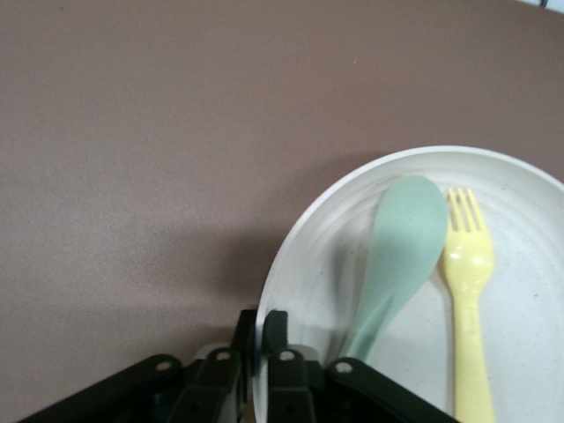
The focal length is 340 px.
The camera is separated from the spoon @ (401, 247) by 17.0 centimetres.
From pixel (227, 194) to the spoon @ (401, 247) it is 9.2 centimetres.
The real-world distance between pixel (44, 116) and pixel (211, 109) is approximately 8.3 centimetres.
The estimated depth of the fork @ (466, 264) from the camera is 17.8 centimetres.
The z-distance from the camera to pixel (294, 50) is 19.2 centimetres.
The straight-line distance between the plate @ (326, 247) and the fork @ (466, 264) is 7.5 centimetres.
Pixel (351, 120) and pixel (547, 204) sit about 10.8 centimetres from each other.
